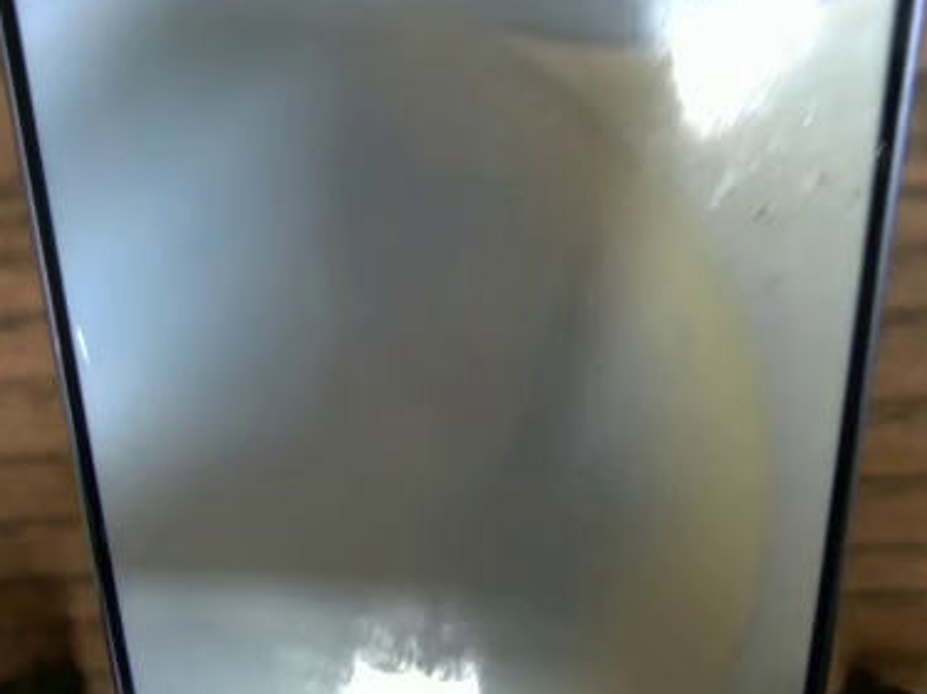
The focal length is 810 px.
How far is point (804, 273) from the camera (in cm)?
7.9
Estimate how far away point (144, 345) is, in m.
0.082
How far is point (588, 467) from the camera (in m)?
0.086
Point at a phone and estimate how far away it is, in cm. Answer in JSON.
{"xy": [467, 226], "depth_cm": 7.8}
